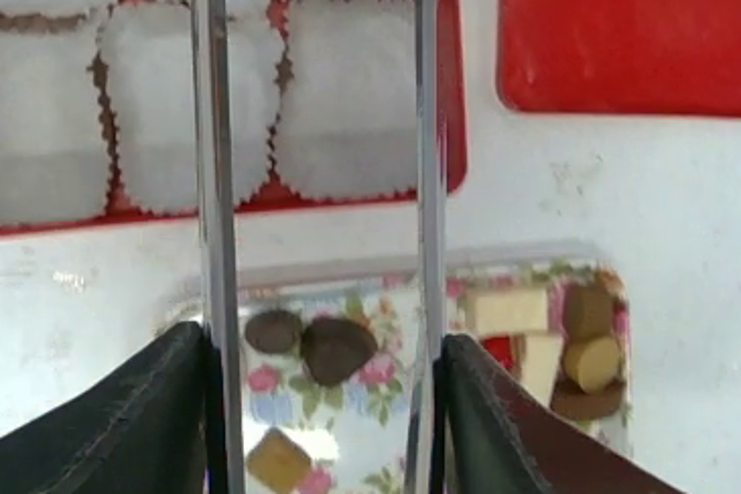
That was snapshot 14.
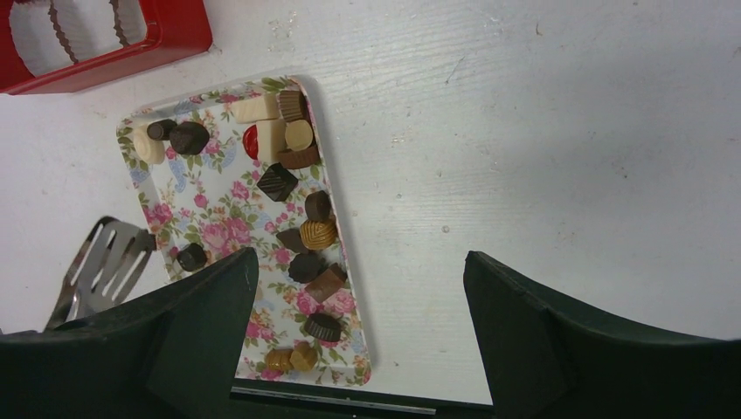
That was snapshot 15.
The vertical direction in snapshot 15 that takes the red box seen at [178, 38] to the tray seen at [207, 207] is down.
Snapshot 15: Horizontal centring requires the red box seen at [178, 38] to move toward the right.
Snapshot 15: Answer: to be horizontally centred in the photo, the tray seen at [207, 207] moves right.
